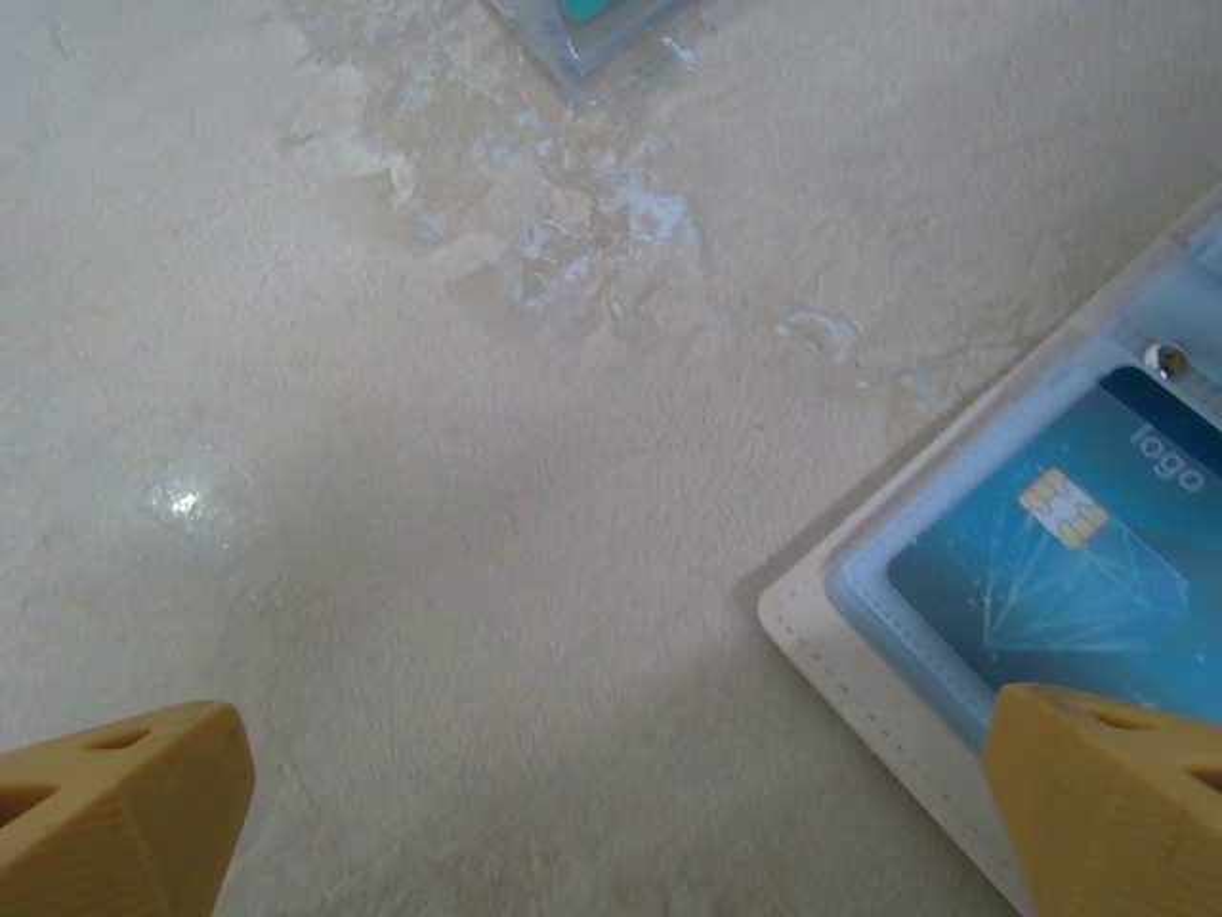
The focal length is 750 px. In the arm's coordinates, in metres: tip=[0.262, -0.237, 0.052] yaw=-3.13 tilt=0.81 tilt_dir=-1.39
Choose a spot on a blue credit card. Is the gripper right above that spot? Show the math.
Blue credit card: pixel (1072, 574)
Spot straight below the gripper: (648, 724)
Gap right in the image ≈ 0.067 m
Gap up in the image ≈ 0.022 m
Image right, in the arm's axes = (cos(yaw), sin(yaw)) = (cos(-3.13), sin(-3.13)) = (-1.000, -0.012)
Image up, in the arm's axes = (-sin(yaw), cos(yaw)) = (0.012, -1.000)
Move = gap right × image right + gap up × image up = 0.067 × (-1.000, -0.012) + 0.022 × (0.012, -1.000) = (-0.067, -0.023) m
New position = tip + move = (0.262, -0.237) + (-0.067, -0.023) = (0.195, -0.260) m
Length of the move = √((-0.067)² + (-0.023)²) = 0.071 m
Lined up (within 0.02 m)? 0.071 ≥ 0.02, so no
